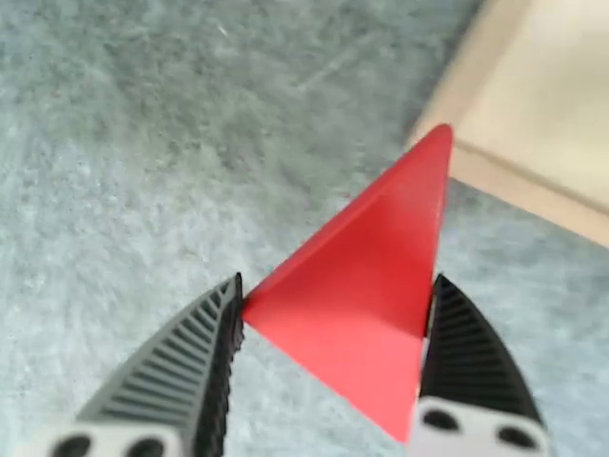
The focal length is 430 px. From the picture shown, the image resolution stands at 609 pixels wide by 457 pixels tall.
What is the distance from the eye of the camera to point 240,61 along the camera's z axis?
16.0cm

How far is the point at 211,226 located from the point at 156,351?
101 mm

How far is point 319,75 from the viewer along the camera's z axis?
161 mm

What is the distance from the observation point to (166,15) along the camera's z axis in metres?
0.153

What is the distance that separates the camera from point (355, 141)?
0.564ft

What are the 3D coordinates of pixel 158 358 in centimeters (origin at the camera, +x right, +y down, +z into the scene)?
(-2.8, 2.8, 9.0)

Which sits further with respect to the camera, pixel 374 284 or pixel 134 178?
pixel 134 178

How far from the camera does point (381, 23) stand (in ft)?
0.505

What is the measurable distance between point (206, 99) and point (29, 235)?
99mm

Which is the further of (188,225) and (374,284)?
(188,225)

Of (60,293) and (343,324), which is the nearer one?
(343,324)

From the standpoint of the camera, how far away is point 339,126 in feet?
0.555

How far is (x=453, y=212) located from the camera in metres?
0.175

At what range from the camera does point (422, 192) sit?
4.31 inches

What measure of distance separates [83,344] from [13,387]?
0.051 m

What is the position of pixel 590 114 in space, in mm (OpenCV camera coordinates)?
(105, -39, 153)

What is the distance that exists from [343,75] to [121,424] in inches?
5.23
